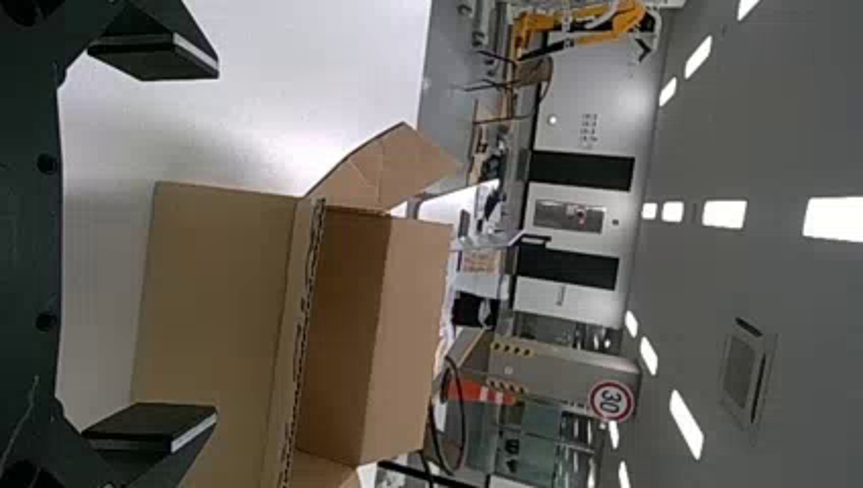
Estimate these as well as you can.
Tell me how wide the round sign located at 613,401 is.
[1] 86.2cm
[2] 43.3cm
2
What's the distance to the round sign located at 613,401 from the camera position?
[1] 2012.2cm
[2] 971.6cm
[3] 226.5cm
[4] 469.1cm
4
